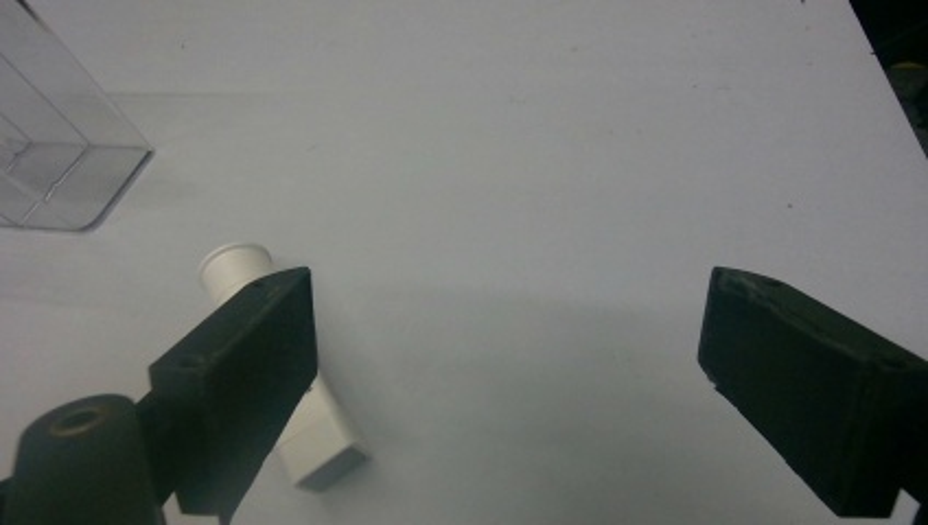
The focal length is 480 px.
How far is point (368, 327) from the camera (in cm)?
17.4
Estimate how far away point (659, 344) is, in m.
0.157
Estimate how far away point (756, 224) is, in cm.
17.9
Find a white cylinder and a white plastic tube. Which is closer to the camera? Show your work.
White cylinder: pixel (239, 263), depth ~ 16.6 cm
White plastic tube: pixel (320, 449), depth ~ 13.5 cm
Depths: 13.5 < 16.6
Closer: white plastic tube
